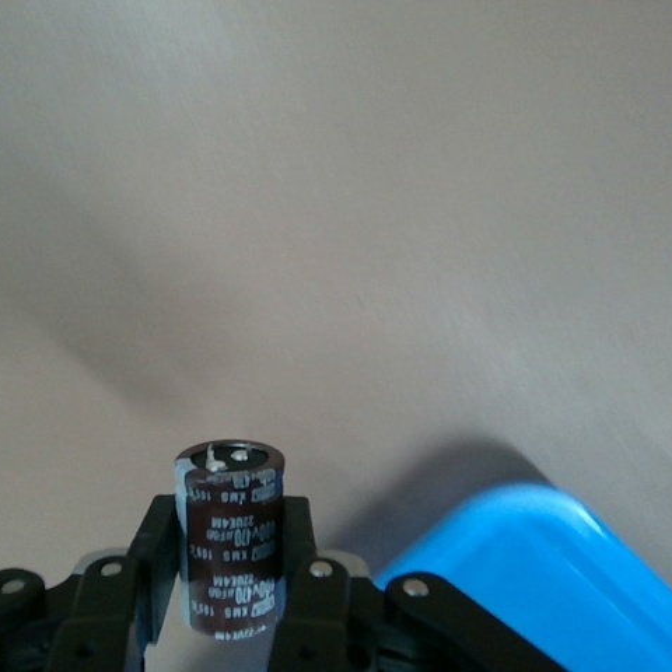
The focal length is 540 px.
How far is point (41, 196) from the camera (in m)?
0.233
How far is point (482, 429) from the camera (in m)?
0.245
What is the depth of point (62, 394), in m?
0.251
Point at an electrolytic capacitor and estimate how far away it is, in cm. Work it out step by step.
Location: (228, 539)
Endpoints: (229, 440), (229, 640)
Size in the image = 640 - 440 = 200 px
Real size ≈ 5.4 cm
Distance from the camera = focal length * real size / size in the image = 540 * 5.4 / 200 = 14.6 cm
